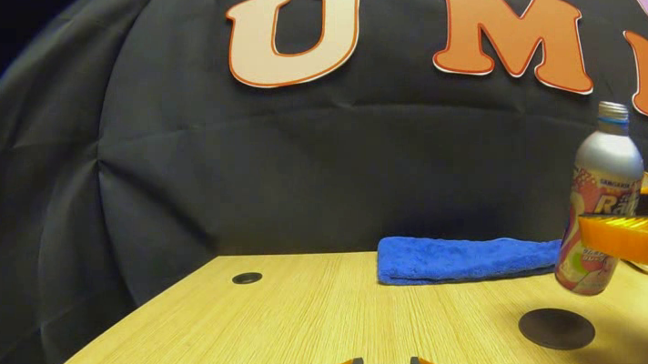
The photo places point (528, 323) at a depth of 22.7 cm.
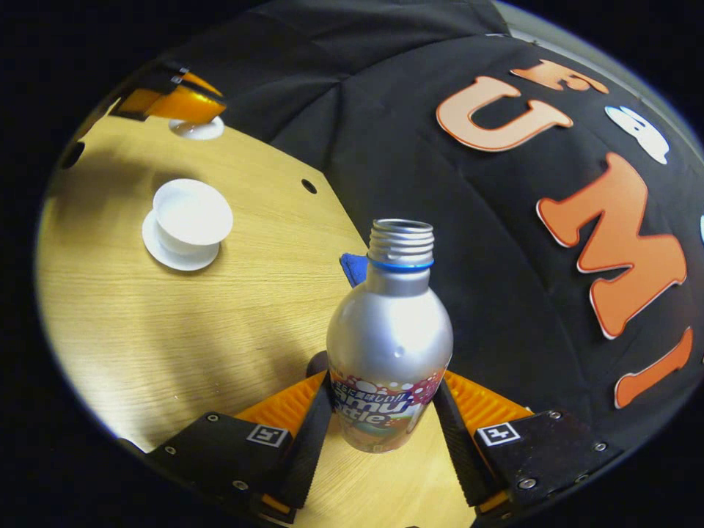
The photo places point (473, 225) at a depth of 37.5 cm.
